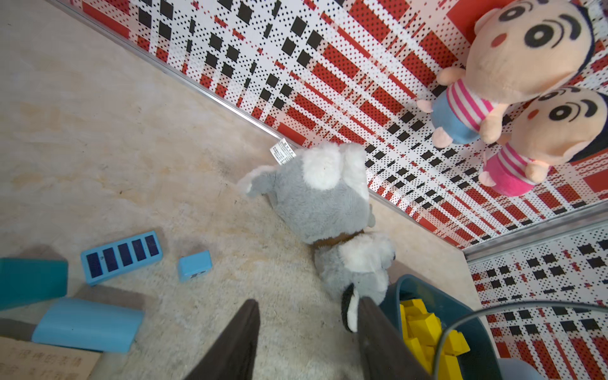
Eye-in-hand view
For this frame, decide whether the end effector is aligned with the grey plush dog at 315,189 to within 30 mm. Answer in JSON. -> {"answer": false}
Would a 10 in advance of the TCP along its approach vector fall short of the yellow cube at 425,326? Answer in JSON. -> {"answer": false}
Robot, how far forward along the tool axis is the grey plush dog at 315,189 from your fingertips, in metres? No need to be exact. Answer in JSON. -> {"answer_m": 0.19}
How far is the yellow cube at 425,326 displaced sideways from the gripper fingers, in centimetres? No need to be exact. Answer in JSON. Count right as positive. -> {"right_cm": 17}
